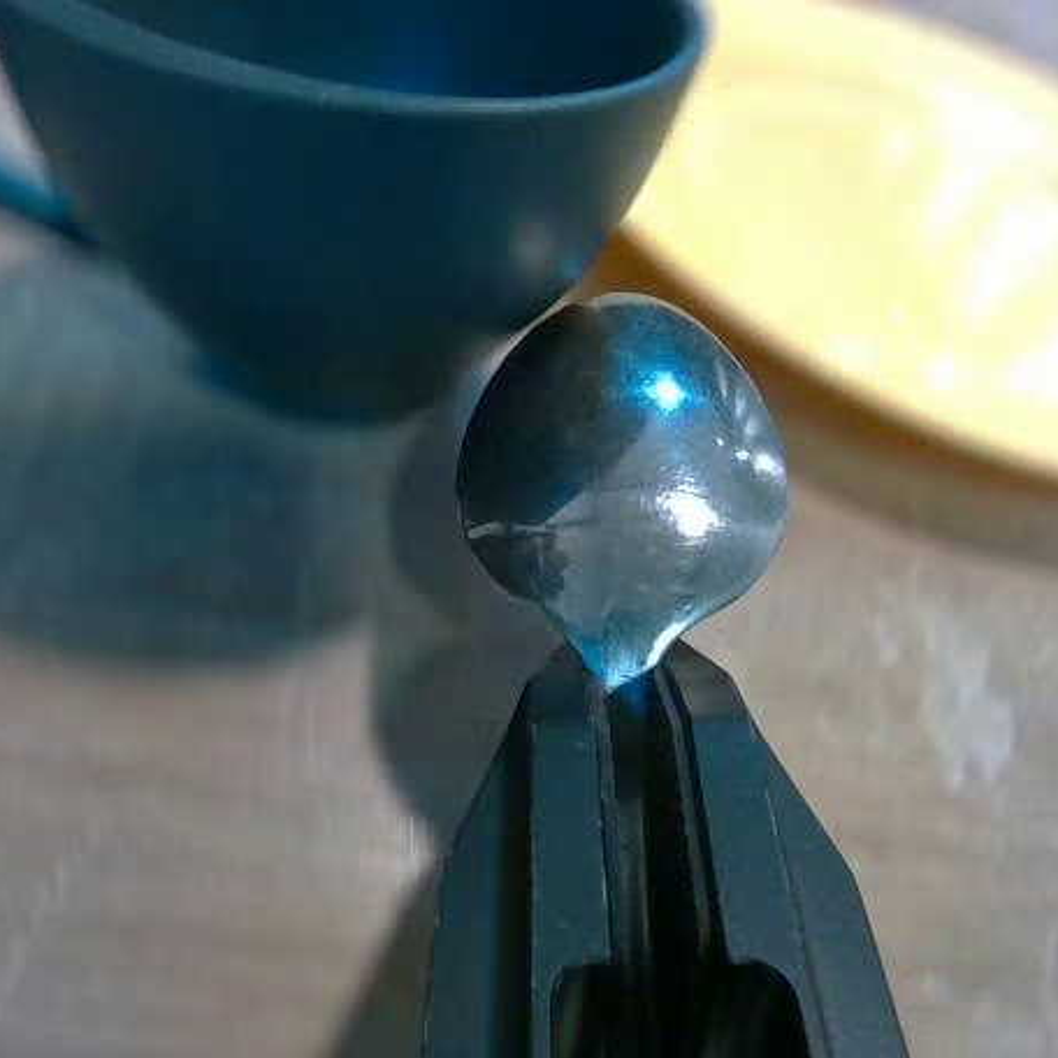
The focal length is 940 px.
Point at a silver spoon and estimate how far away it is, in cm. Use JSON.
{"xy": [627, 490], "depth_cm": 10.4}
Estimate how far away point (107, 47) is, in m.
0.084
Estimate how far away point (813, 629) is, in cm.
15.3
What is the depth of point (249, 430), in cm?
15.4
